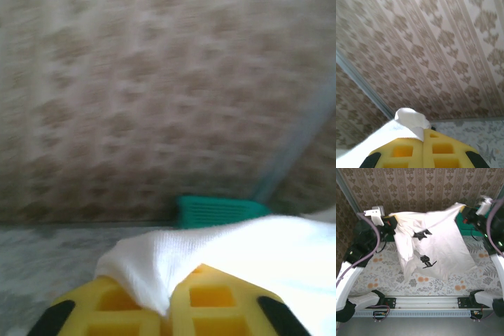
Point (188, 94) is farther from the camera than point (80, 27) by 16.9 centimetres.
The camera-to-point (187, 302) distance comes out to 6.2 centimetres.
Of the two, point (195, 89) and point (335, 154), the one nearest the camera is point (195, 89).
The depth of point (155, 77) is 57.7 centimetres.
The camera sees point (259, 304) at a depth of 6.1 centimetres.
